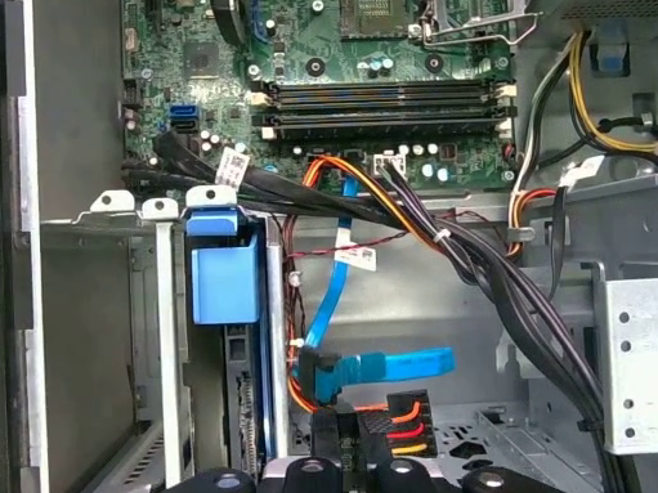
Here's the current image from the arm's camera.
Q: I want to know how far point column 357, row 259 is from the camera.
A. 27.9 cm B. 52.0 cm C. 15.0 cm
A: A
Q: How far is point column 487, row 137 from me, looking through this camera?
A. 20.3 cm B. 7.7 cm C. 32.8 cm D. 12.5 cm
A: C
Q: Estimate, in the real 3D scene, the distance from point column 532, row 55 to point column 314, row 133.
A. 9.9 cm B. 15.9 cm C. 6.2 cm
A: B
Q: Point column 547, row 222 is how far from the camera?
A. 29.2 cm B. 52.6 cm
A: A
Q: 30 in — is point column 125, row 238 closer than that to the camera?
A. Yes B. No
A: A
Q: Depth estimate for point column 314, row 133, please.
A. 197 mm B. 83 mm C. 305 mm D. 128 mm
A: C
